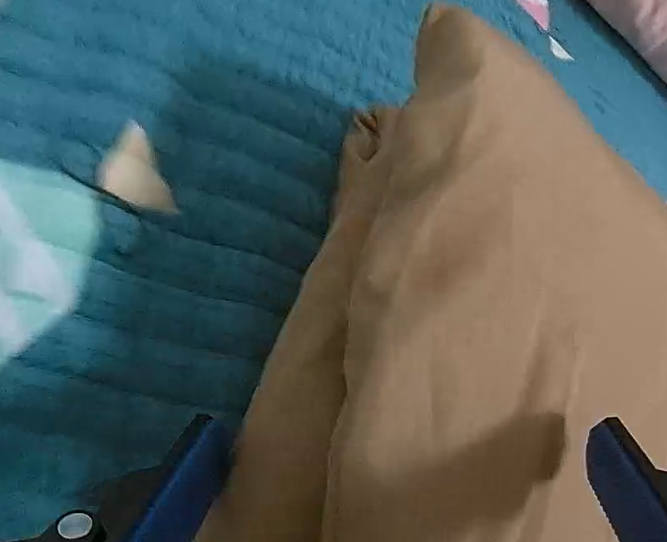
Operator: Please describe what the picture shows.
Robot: A piece of tan fabric with folds and creases lies on a teal quilted cover with lighter printed shapes, while the two jaws of a gripper are visible at the lower edge of the view.
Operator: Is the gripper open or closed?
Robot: The gripper is open.
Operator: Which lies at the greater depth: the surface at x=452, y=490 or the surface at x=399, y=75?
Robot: The surface at x=399, y=75.
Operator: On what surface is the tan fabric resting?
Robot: A teal quilted cover.
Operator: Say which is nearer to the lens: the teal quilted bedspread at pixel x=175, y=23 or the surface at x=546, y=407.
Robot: The surface at x=546, y=407.
